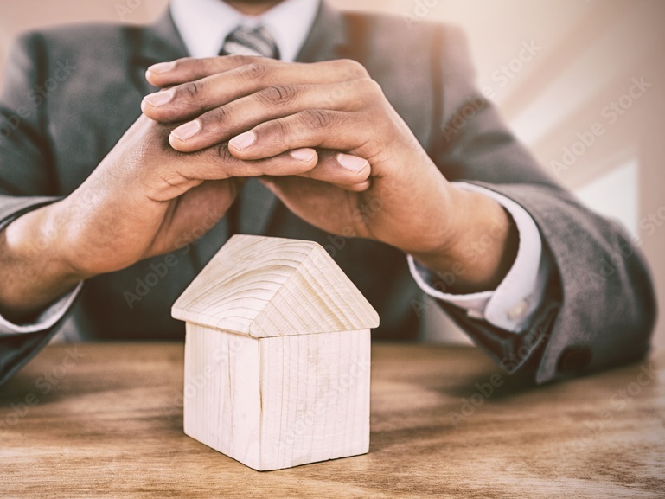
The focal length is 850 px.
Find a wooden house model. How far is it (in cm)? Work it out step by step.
Location: (276, 355)
Endpoints: (253, 237), (297, 463)
Span in the image = √((297 − 253)² + (463 − 237)²) = 230 px
True span ≈ 10.9 cm
Depth = focal length × true span / span in the image = 850 × 10.9 / 230 = 40.3 cm
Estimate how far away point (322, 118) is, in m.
0.42
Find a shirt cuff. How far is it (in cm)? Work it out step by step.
Location: (515, 282)
Endpoints: (481, 318), (531, 216)
Span in the image = √((531 − 481)² + (318 − 216)²) = 114 px
True span ≈ 7.2 cm
Depth = focal length × true span / span in the image = 850 × 7.2 / 114 = 53.7 cm
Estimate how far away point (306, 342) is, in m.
0.39
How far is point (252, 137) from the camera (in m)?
0.41
